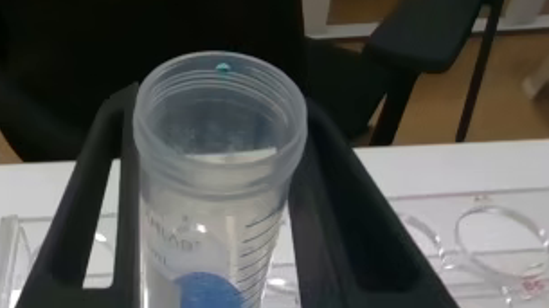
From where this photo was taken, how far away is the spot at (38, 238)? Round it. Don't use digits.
Twenty centimetres

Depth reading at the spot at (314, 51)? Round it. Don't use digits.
Eighty-six centimetres

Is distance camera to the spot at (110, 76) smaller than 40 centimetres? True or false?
False

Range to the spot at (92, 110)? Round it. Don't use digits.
Fifty-nine centimetres

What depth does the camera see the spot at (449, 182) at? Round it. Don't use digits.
Thirty-three centimetres

